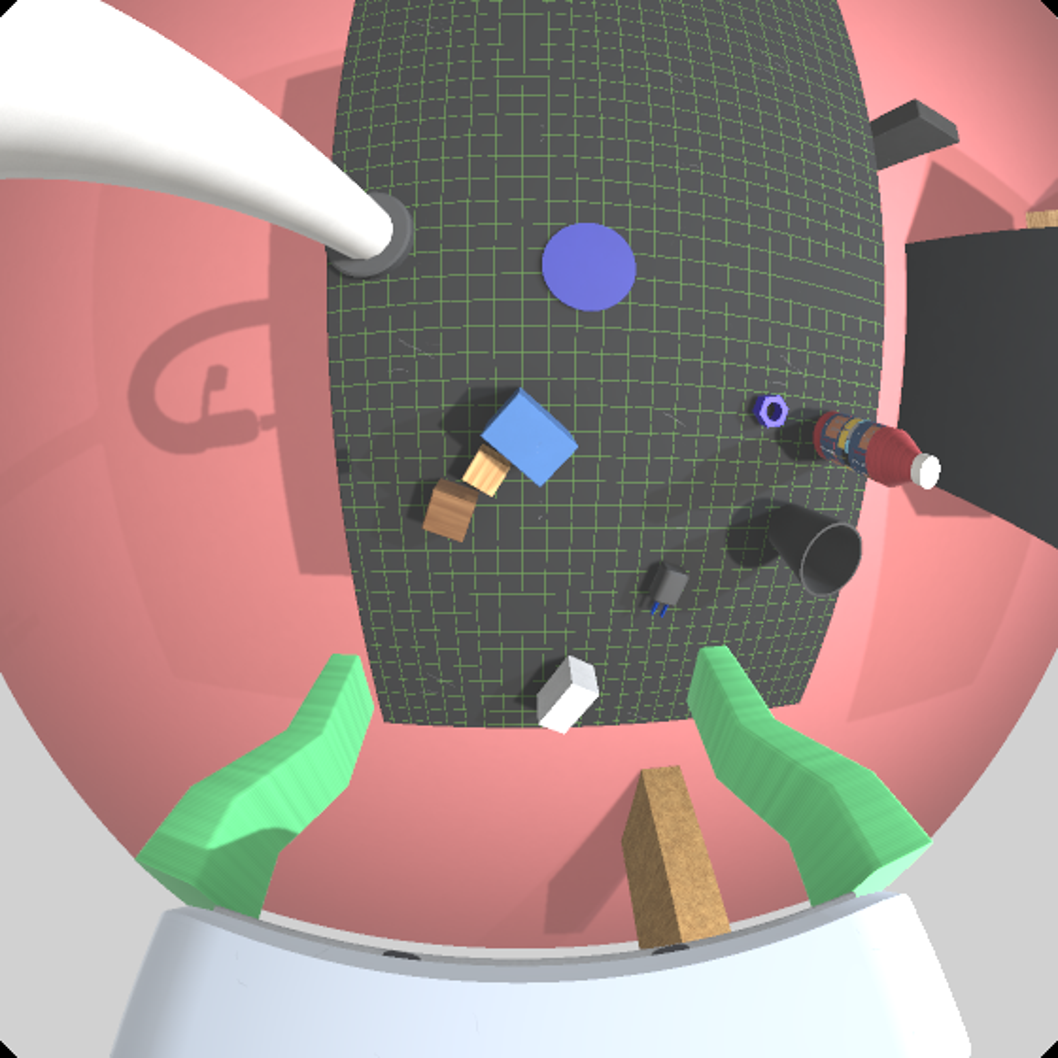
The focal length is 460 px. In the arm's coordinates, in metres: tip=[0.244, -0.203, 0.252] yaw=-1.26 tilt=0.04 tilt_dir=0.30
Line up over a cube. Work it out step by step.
Cube: at (486, 471)
Where the gripper would land: (525, 460)
Offset right in the image ≈ -0.036 m
Offset up in the image ≈ -0.021 m
Image right, in the arm's axes = (cos(yaw), sin(yaw)) = (cos(-1.26), sin(-1.26)) = (0.306, -0.952)
Image up, in the arm's axes = (-sin(yaw), cos(yaw)) = (0.952, 0.306)
Move = offset right × image right + offset up × image up = -0.036 × (0.306, -0.952) + (-0.021) × (0.952, 0.306) = (-0.031, 0.028) m
New position = tip + move = (0.244, -0.203) + (-0.031, 0.028) = (0.213, -0.175) m
Length of the move = √((-0.031)² + 0.028²) = 0.042 m
Lined up before moving (within 0.02 m)? 0.042 ≥ 0.02, so no
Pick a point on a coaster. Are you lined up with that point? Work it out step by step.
Coaster: at (588, 267)
Where the gripper would land: (525, 460)
Offset right in the image ≈ 0.064 m
Offset up in the image ≈ 0.175 m
Image right, in the arm's axes = (cos(yaw), sin(yaw)) = (cos(-1.26), sin(-1.26)) = (0.306, -0.952)
Image up, in the arm's axes = (-sin(yaw), cos(yaw)) = (0.952, 0.306)
Move = offset right × image right + offset up × image up = 0.064 × (0.306, -0.952) + 0.175 × (0.952, 0.306) = (0.186, -0.007) m
New position = tip + move = (0.244, -0.203) + (0.186, -0.007) = (0.430, -0.210) m
Length of the move = √(0.186² + (-0.007)²) = 0.186 m
Lined up (within 0.02 m)? 0.186 ≥ 0.02, so no
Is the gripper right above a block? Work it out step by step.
Block: at (450, 511)
Where the gripper would land: (525, 460)
Offset right in the image ≈ -0.072 m
Offset up in the image ≈ -0.057 m
Image right, in the arm's axes = (cos(yaw), sin(yaw)) = (cos(-1.26), sin(-1.26)) = (0.306, -0.952)
Image up, in the arm's axes = (-sin(yaw), cos(yaw)) = (0.952, 0.306)
Move = offset right × image right + offset up × image up = -0.072 × (0.306, -0.952) + (-0.057) × (0.952, 0.306) = (-0.076, 0.051) m
New position = tip + move = (0.244, -0.203) + (-0.076, 0.051) = (0.168, -0.152) m
Length of the move = √((-0.076)² + 0.051²) = 0.092 m
Lined up (within 0.02 m)? 0.092 ≥ 0.02, so no
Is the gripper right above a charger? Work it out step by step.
Charger: at (667, 586)
Where the gripper would land: (525, 460)
Offset right in the image ≈ 0.153 m
Offset up in the image ≈ -0.153 m
Image right, in the arm's axes = (cos(yaw), sin(yaw)) = (cos(-1.26), sin(-1.26)) = (0.306, -0.952)
Image up, in the arm's axes = (-sin(yaw), cos(yaw)) = (0.952, 0.306)
Move = offset right × image right + offset up × image up = 0.153 × (0.306, -0.952) + (-0.153) × (0.952, 0.306) = (-0.099, -0.192) m
New position = tip + move = (0.244, -0.203) + (-0.099, -0.192) = (0.145, -0.395) m
Length of the move = √((-0.099)² + (-0.192)²) = 0.216 m
Lined up (within 0.02 m)? 0.216 ≥ 0.02, so no
